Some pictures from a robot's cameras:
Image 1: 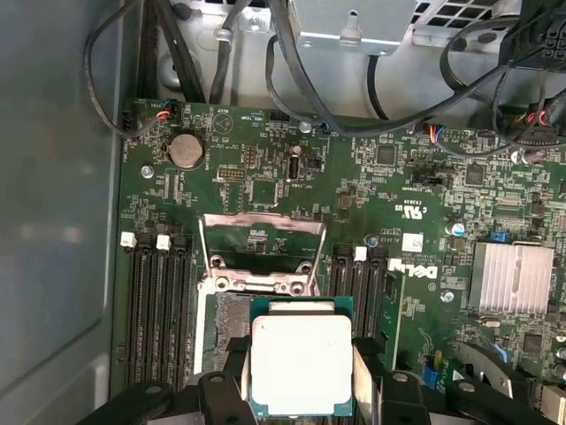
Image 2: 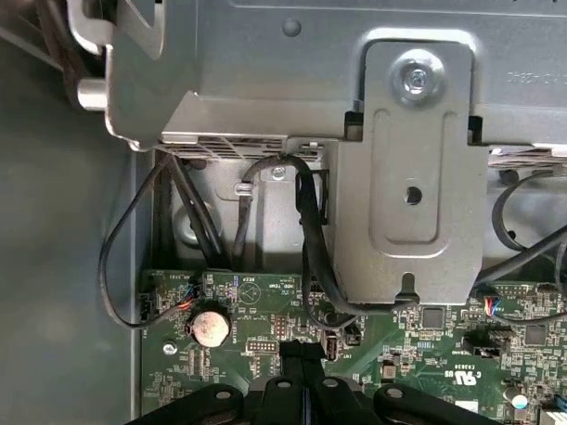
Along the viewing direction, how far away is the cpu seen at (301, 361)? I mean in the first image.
0.143 m.

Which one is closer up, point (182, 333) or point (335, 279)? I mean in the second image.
Point (335, 279).

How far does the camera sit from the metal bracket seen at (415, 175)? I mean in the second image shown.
0.119 m.

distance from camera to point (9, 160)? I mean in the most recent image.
0.108 m.

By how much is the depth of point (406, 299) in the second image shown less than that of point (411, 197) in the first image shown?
0.100 m.

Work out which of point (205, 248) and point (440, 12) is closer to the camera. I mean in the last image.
Point (440, 12).

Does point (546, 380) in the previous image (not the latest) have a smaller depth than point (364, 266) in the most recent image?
No.

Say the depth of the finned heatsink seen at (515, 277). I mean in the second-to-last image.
0.216 m.

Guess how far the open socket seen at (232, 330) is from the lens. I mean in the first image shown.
0.220 m.

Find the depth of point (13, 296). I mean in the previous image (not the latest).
0.136 m.

